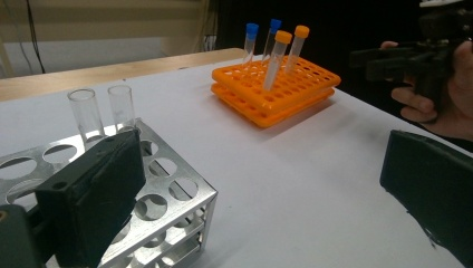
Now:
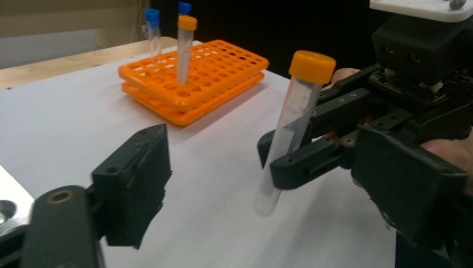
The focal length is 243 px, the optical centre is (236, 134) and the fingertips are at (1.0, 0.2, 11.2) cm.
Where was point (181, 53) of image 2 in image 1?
[271, 62]
